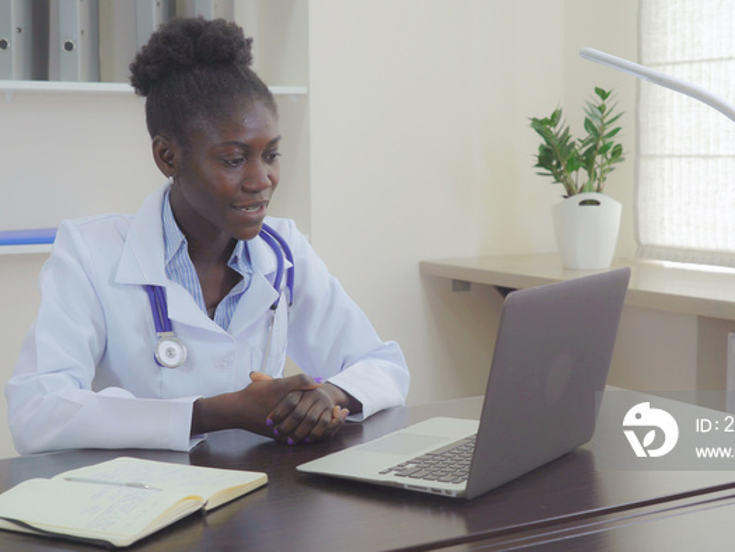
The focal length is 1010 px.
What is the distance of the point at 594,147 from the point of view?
2.76 metres

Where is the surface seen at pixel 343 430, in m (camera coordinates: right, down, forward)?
(-0.03, 0.21, 1.36)

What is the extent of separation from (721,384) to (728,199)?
0.51 m

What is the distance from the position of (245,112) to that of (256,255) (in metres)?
0.23

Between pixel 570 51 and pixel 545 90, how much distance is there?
0.15 meters

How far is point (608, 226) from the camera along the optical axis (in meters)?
2.73

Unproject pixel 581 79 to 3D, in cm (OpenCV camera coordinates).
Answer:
(68, -62, 317)

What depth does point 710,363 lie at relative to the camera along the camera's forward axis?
2668mm

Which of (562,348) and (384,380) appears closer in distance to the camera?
(562,348)

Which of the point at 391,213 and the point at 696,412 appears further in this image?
the point at 391,213

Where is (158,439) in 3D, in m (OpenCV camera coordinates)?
(-0.26, 0.20, 1.26)

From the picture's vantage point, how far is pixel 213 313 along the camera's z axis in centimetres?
159

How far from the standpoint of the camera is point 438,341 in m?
3.08

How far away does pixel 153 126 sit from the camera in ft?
5.47

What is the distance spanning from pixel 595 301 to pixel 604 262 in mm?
1678

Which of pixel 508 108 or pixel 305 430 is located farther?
pixel 508 108

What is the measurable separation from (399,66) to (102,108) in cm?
85

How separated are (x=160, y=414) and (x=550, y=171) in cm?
192

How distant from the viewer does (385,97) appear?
2.90 meters

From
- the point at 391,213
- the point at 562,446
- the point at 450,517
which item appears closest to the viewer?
the point at 450,517

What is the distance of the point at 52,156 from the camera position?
8.57 ft

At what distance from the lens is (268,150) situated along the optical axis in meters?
1.60

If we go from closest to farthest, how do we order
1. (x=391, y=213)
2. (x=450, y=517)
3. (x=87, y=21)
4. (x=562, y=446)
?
(x=450, y=517) < (x=562, y=446) < (x=87, y=21) < (x=391, y=213)
